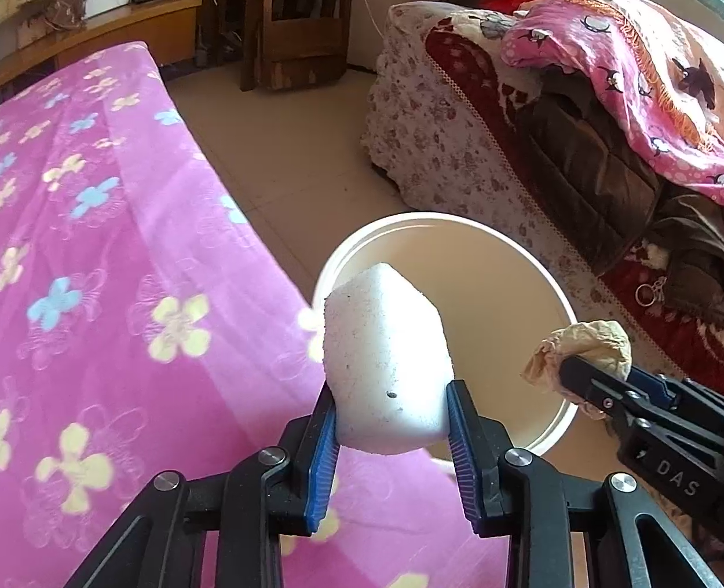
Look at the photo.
Prompt: distance camera the point at (x=657, y=195)
Answer in millimeters. A rough figure will do.
Response: 401

Prompt: Between the pink flowered blanket at (x=111, y=275) and the white foam block at (x=383, y=351), how far is it, in millimeters? A rough figure will do.
Response: 174

Prompt: Camera distance of the pink flowered blanket at (x=111, y=275), in millimeters? A rough figure will do.
Response: 174

Prompt: Distance, the white bucket at (x=563, y=307) to the point at (x=593, y=64), in millimeters? A rough figure will do.
Response: 354

